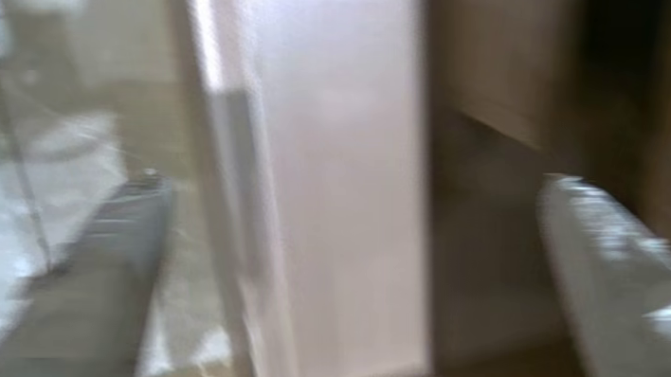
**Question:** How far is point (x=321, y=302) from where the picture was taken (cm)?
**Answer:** 47.3

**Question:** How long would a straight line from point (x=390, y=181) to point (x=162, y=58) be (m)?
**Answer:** 0.291

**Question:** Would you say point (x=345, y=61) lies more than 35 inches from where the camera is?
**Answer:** no

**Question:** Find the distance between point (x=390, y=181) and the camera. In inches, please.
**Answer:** 18.1

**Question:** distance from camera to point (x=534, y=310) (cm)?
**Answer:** 55.2

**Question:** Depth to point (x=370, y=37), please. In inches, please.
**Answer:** 16.7

